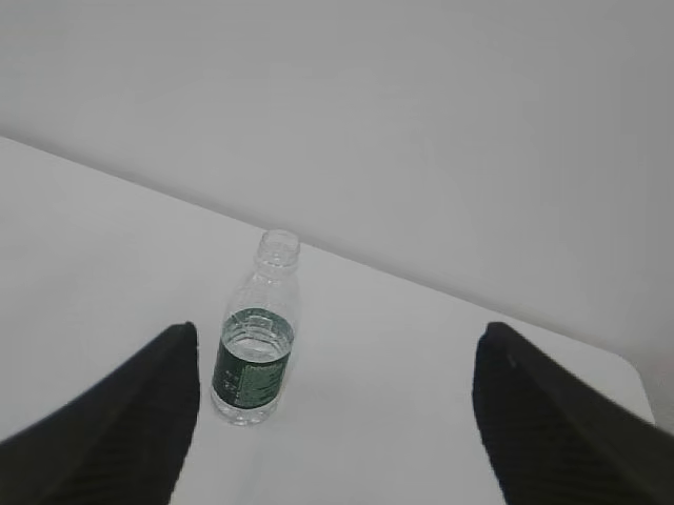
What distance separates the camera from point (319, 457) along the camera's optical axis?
434 millimetres

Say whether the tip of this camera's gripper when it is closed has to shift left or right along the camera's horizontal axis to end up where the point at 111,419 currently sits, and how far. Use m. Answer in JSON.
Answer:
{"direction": "left", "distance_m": 0.033}

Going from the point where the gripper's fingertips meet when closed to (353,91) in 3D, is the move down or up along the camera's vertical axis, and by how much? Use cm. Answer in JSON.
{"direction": "up", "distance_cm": 18.9}

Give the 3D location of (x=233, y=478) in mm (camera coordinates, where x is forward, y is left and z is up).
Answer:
(400, 82, -188)

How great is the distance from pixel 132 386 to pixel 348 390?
43.5cm

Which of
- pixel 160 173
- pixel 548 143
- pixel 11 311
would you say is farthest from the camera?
pixel 160 173

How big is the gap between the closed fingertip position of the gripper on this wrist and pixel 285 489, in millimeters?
331

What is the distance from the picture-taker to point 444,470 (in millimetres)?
452

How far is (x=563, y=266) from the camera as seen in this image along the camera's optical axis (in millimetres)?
653

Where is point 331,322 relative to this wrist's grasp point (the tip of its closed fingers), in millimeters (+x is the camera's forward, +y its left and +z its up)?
(452, 8, -73)

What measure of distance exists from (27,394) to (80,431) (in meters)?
0.409

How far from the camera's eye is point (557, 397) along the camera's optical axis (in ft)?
0.282

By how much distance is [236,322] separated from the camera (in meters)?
0.384

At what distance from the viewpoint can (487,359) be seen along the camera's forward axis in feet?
0.367

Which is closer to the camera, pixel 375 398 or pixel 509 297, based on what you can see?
pixel 375 398

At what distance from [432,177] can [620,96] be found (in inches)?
8.33

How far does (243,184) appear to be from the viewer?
0.688m

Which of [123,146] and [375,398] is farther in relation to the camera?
[123,146]

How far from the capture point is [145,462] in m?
0.088

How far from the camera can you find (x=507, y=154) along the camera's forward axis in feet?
1.943

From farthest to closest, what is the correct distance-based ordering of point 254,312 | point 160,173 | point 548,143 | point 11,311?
point 160,173
point 548,143
point 11,311
point 254,312

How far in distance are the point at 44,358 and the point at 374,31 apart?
1.461 ft

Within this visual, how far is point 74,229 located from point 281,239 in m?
0.329

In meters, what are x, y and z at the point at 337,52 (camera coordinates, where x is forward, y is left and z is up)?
(0.572, 0.002, 0.201)

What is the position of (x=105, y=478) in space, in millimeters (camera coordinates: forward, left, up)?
(73, 33, -34)

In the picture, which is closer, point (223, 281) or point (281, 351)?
point (281, 351)

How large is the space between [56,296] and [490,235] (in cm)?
48.9
